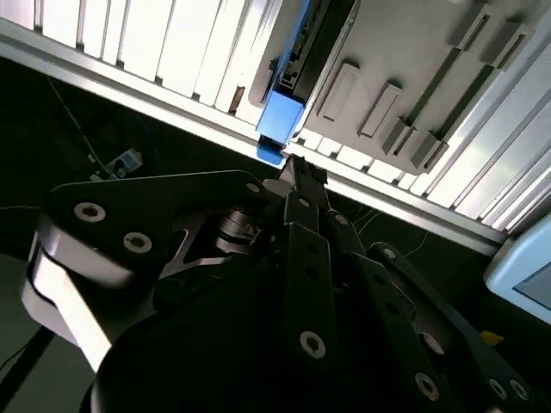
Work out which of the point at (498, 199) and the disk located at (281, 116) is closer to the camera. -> the disk located at (281, 116)
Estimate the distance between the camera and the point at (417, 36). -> 0.301 m
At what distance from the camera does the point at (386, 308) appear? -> 0.084 m
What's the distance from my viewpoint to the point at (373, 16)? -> 0.294 m
